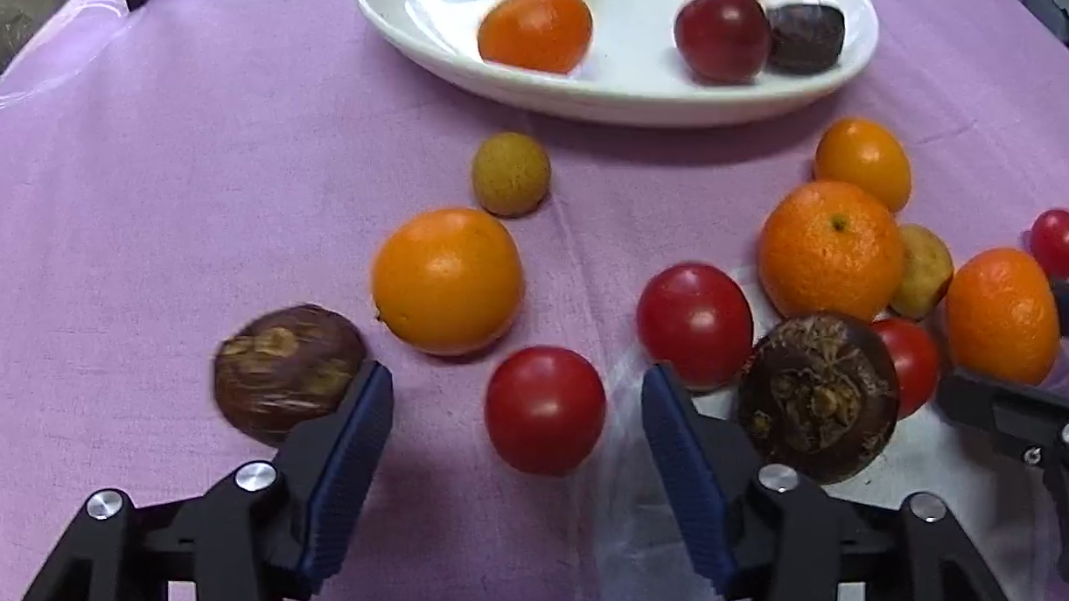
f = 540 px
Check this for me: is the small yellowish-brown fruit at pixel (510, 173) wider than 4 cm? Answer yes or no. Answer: No.
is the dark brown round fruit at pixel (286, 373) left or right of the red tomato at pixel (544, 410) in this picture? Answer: left
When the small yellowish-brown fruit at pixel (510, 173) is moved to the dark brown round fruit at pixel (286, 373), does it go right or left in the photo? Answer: left
